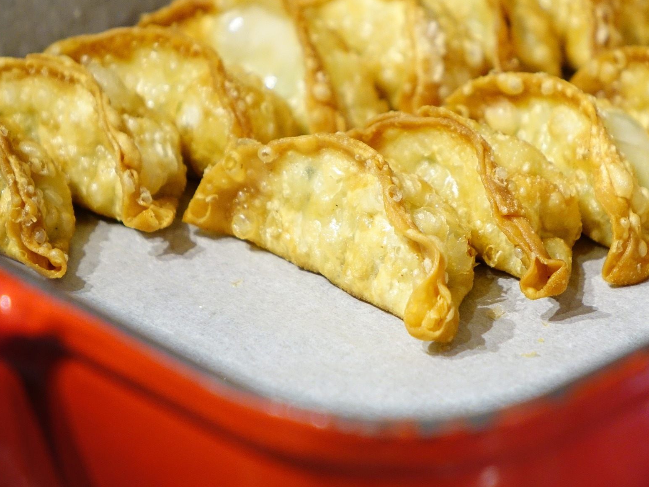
depth of the crispy dumpling wrapper at (343, 223) (cm):
37.3
